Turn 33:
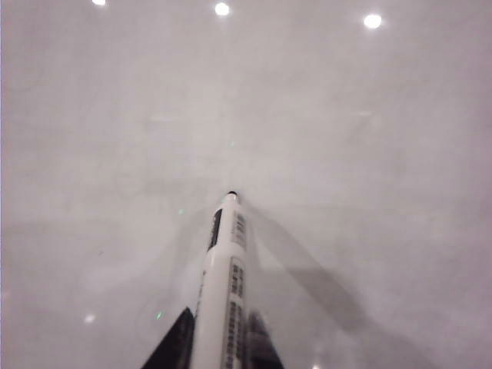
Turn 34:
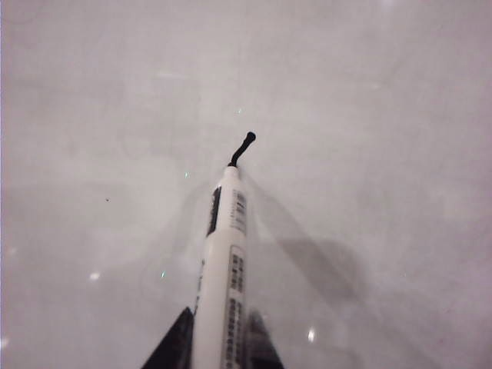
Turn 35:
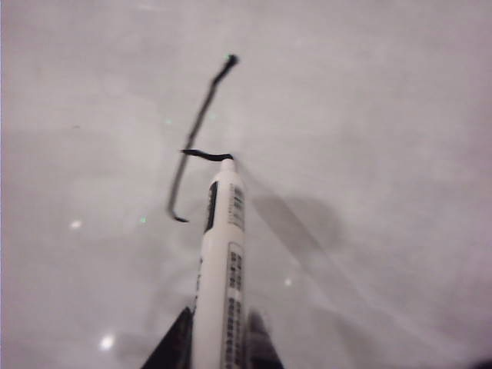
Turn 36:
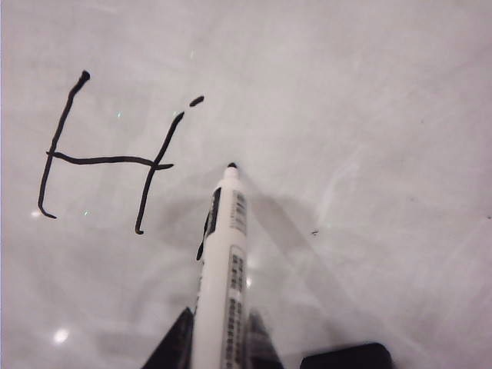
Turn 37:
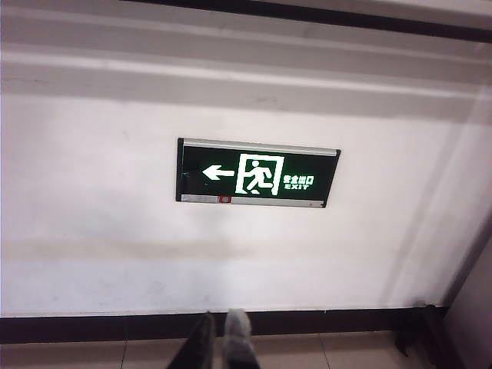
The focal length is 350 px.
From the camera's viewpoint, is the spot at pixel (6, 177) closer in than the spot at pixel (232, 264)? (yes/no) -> Yes.
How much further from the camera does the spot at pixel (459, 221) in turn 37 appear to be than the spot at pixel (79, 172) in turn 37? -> 143 mm.
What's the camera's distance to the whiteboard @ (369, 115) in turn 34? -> 147 mm.
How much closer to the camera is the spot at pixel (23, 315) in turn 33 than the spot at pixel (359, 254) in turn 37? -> 441 mm.
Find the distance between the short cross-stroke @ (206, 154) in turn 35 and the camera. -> 167 mm.
